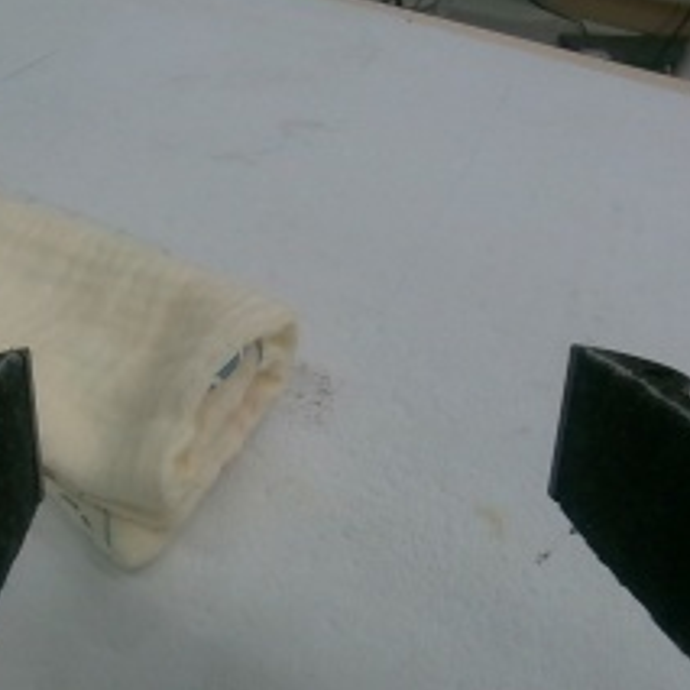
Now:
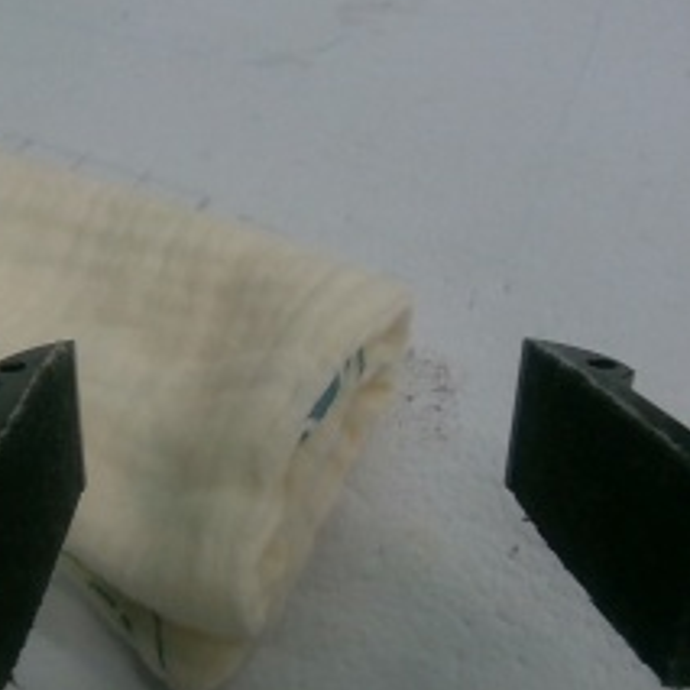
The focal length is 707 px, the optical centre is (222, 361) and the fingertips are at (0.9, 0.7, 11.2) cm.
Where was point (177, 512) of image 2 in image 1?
[125, 438]
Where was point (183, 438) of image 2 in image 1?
[133, 396]
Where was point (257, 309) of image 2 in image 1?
[193, 316]
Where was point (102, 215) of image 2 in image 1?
[90, 250]
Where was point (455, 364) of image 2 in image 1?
[335, 376]
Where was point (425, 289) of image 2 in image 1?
[320, 325]
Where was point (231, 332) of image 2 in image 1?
[174, 331]
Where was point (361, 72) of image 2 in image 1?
[292, 171]
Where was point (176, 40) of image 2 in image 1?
[154, 134]
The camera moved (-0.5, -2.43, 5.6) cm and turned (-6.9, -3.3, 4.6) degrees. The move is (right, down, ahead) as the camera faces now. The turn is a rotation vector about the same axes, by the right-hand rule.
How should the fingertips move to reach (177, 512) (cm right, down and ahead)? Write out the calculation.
Match in image 1: (125, 438)
Lens distortion: small
With the camera's turn undone = (125, 438) rotated by (6.9, 3.3, -4.6) degrees = (170, 358)
Parallax in y = 358 − 512 = -154 px
Pixels from centre = 358 − 361 = -3 px
Depth = (focal length × move down − pixels from centre × move ahead) ÷ parallax = (707 × (-2.43) − (-3) × 5.6) ÷ (-154) = (-1718.01 − (-16.8)) ÷ (-154) = -1701.21 ÷ (-154) = 11.0 cm
Right of the camera = (x − centre x) × depth ÷ focal length = (177 − 222) × 11.0 ÷ 707 = -0.7 cm
Down from the camera = (y − centre y) × depth ÷ focal length = (512 − 361) × 11.0 ÷ 707 = 2.3 cm
Offset = (right, down, depth) − fingertips = (-0.7, 2.3, 11.0) − (0.9, 0.7, 11.2) = (-1.6, 1.6, -0.2) cm
Between the fingers? maybe
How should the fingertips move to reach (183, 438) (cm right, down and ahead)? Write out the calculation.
Match in image 1: (133, 396)
Lens distortion: small
With the camera's turn undone = (133, 396) rotated by (6.9, 3.3, -4.6) degrees = (174, 316)
Parallax in y = 316 − 438 = -122 px
Pixels from centre = 316 − 361 = -45 px
Depth = (focal length × move down − pixels from centre × move ahead) ÷ parallax = (707 × (-2.43) − (-45) × 5.6) ÷ (-122) = (-1718.01 − (-252)) ÷ (-122) = -1466.01 ÷ (-122) = 12.0 cm
Right of the camera = (x − centre x) × depth ÷ focal length = (183 − 222) × 12.0 ÷ 707 = -0.7 cm
Down from the camera = (y − centre y) × depth ÷ focal length = (438 − 361) × 12.0 ÷ 707 = 1.3 cm
Offset = (right, down, depth) − fingertips = (-0.7, 1.3, 12.0) − (0.9, 0.7, 11.2) = (-1.6, 0.6, 0.8) cm
Between the fingers? maybe
